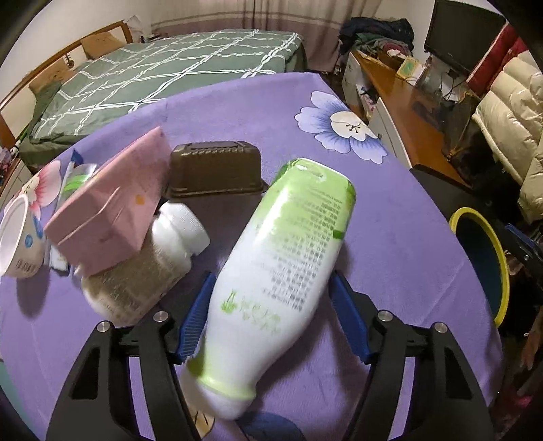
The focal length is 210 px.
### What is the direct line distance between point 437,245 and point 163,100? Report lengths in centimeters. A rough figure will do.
35 cm.

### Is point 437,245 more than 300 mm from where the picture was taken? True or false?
False.

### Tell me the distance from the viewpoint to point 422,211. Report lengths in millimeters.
174 mm.

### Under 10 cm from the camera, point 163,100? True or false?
False.

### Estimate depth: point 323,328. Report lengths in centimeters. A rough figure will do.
12 cm.

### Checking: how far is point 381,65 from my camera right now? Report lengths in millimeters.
1090 mm.

